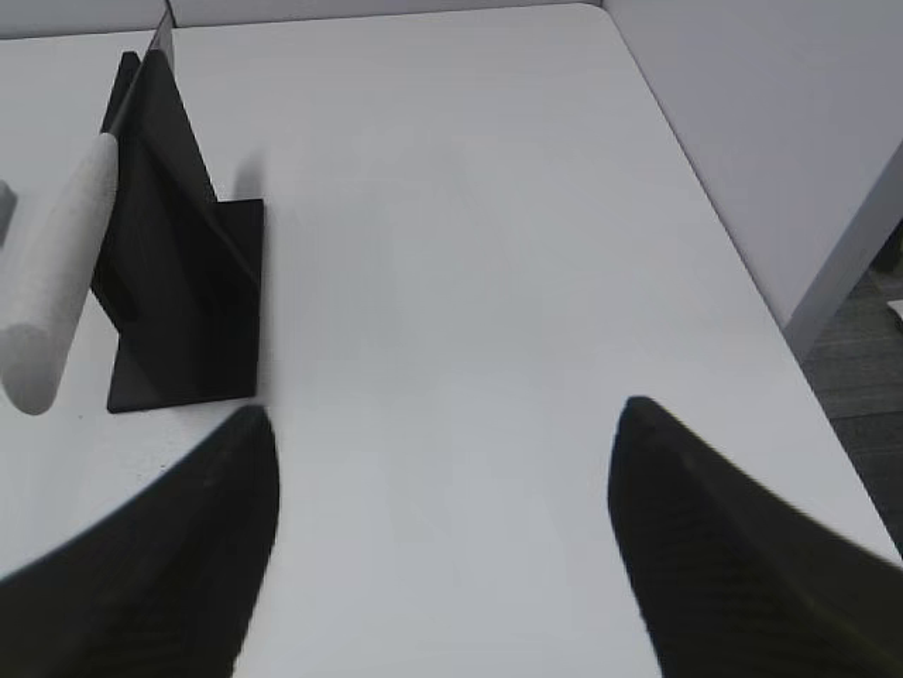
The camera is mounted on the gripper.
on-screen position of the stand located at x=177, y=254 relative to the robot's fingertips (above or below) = above
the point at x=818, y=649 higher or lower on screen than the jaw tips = lower
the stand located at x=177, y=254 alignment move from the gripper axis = 13.9 cm left, 5.1 cm down
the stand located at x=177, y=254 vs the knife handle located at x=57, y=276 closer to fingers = the knife handle
